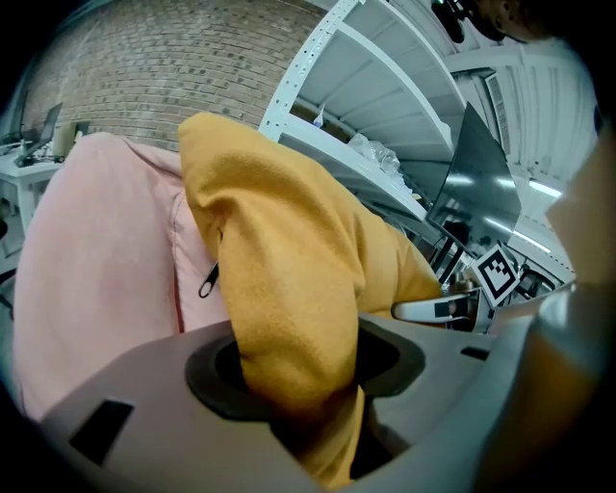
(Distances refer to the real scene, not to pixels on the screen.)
What's the as-the-crow-flies distance from pixel 411,216 to pixel 305,149? 0.759 meters
Compute the depth of pixel 177,193 in camera coordinates. 0.126 meters
how far away is pixel 227,201 from the camera in this shot 0.077 meters
At what distance from the camera does pixel 305,149 appear? 0.370 meters
Depth comparison between pixel 430,317 and pixel 424,196: which is farther? pixel 424,196
Find the depth of pixel 325,133. 0.321 meters
Distance of pixel 430,317 relative to pixel 227,201? 0.270 meters
depth of pixel 411,216 0.766 meters
